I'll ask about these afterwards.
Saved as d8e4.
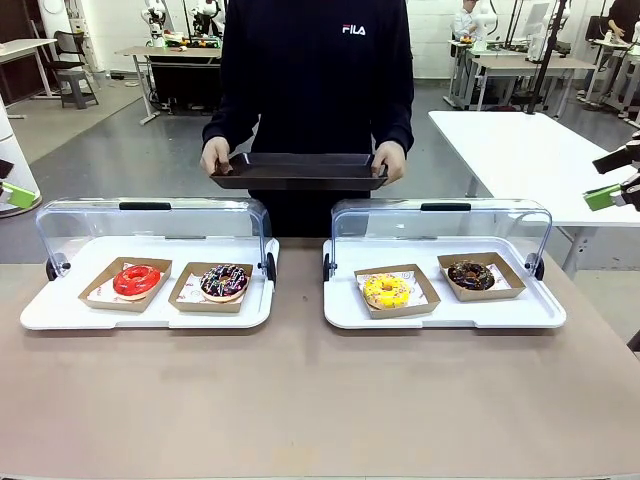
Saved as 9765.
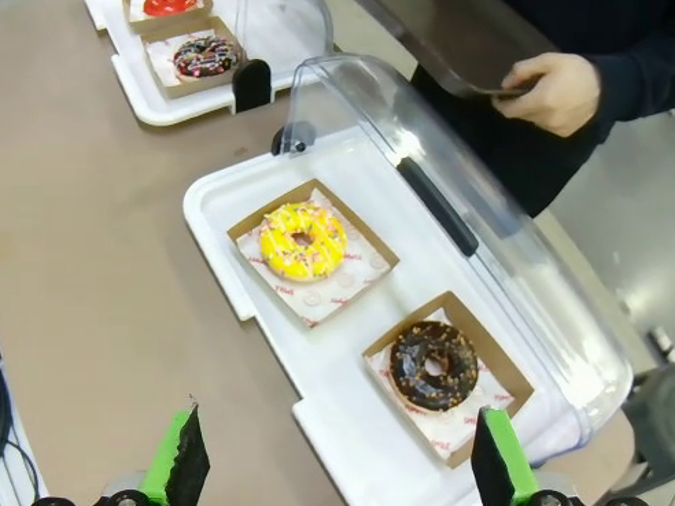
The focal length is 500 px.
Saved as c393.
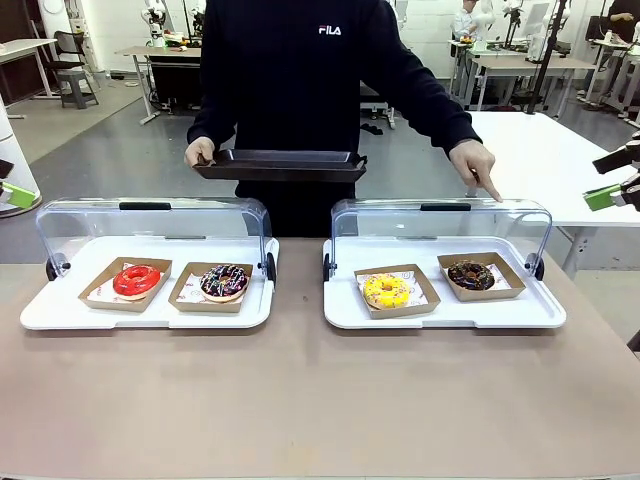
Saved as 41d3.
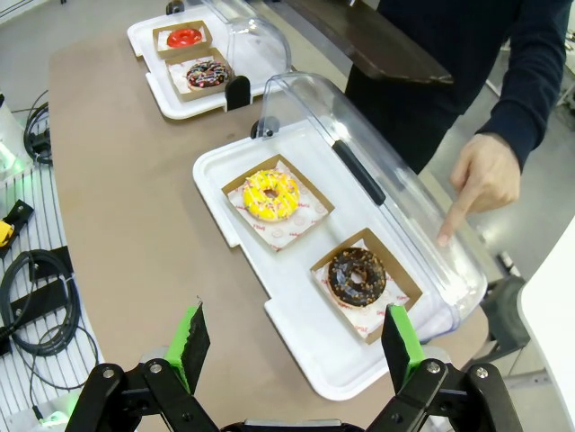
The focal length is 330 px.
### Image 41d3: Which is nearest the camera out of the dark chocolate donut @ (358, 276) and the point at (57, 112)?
dark chocolate donut @ (358, 276)

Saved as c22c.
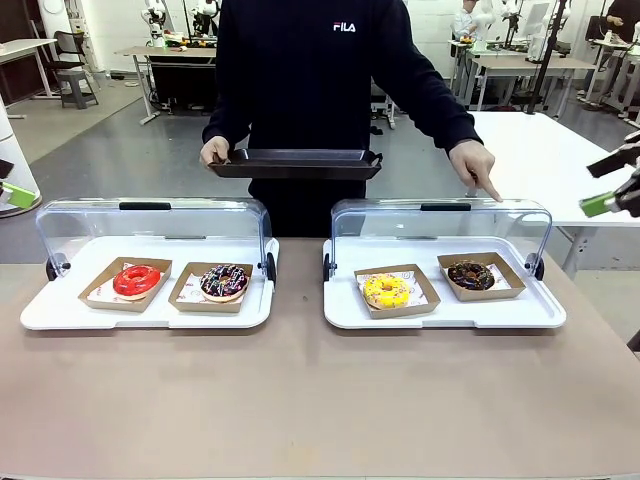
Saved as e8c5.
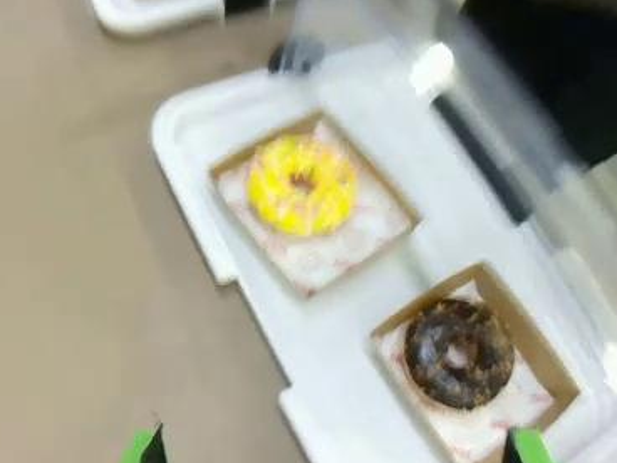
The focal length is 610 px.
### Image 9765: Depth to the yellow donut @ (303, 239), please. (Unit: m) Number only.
0.547

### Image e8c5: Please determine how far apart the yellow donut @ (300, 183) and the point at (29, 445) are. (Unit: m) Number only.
0.304

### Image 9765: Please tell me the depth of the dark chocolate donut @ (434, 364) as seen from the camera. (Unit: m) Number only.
0.483

